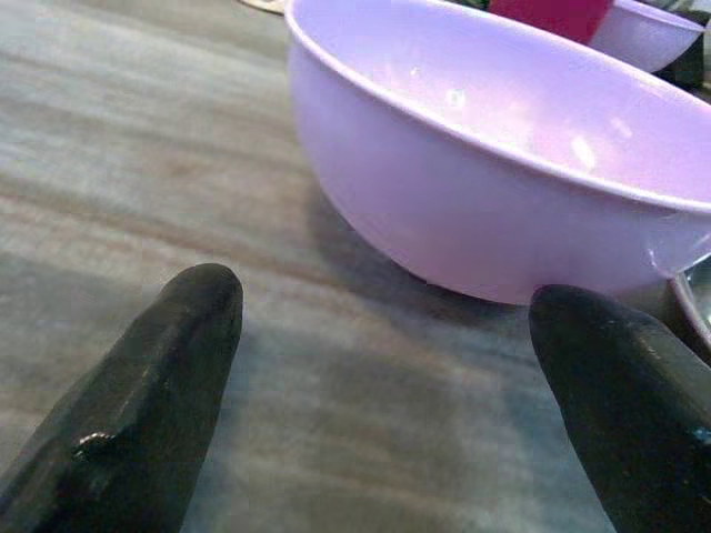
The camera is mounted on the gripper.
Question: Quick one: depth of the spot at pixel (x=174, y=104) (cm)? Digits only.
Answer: 18.6

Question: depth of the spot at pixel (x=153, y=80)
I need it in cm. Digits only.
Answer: 20.0

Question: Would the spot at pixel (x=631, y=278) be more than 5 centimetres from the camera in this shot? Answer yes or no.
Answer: Yes.

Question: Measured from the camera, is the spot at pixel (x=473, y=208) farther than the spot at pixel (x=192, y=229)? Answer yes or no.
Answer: No.

